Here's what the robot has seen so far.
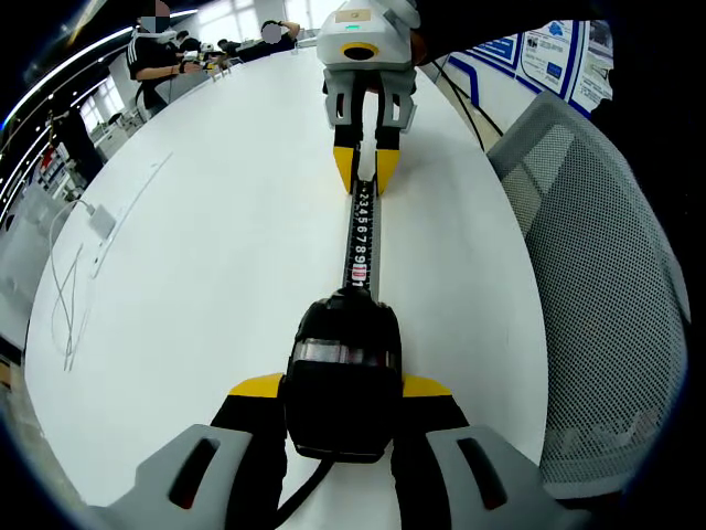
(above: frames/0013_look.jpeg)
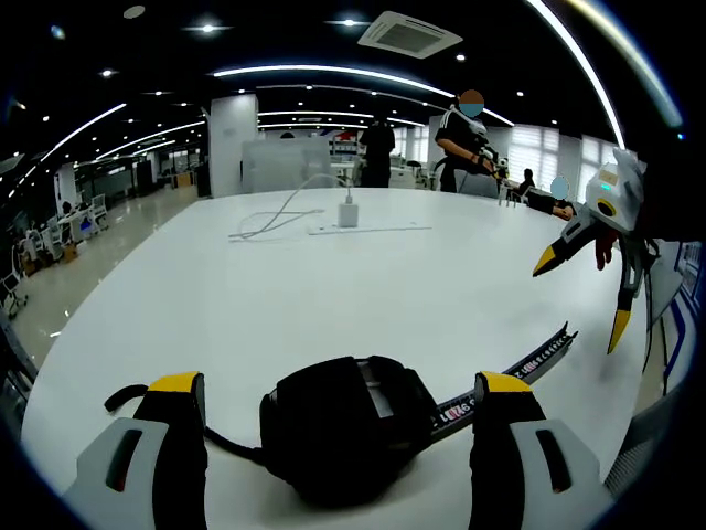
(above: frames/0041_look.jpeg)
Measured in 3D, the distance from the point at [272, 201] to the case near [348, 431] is 32.2 in.
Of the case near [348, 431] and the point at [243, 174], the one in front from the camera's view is the case near [348, 431].
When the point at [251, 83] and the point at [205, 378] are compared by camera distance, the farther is the point at [251, 83].
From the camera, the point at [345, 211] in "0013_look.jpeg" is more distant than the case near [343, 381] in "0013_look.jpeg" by 6.1 in.
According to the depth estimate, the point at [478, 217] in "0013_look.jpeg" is 8.5 in from the camera.
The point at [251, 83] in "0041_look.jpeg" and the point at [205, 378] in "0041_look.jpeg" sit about 199.7 in from each other.
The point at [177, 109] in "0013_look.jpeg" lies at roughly 21.9 in from the camera.
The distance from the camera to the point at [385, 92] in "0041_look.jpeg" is 155.4 in.
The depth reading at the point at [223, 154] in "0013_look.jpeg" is 11.8 in.
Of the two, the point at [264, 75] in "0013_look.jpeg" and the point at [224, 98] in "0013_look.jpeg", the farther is the point at [264, 75] in "0013_look.jpeg".
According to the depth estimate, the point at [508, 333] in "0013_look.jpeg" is 6.4 in from the camera.
